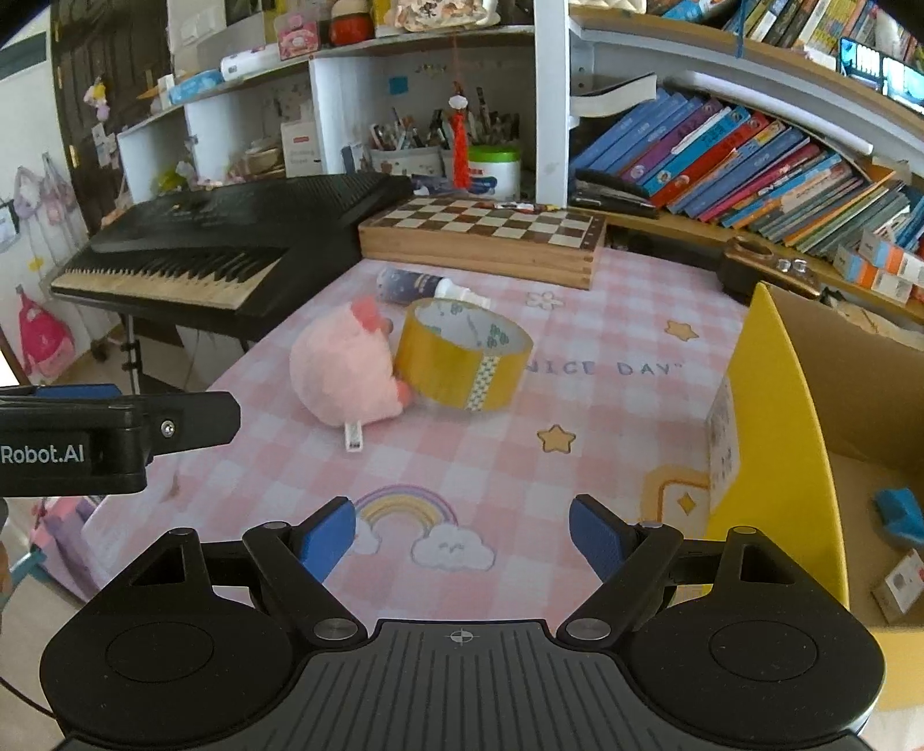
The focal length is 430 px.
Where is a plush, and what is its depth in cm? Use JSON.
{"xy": [347, 370], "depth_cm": 25.6}
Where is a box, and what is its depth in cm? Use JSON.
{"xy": [809, 439], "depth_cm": 12.3}
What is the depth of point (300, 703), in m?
0.04
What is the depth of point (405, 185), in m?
0.59
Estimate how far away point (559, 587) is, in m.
0.20
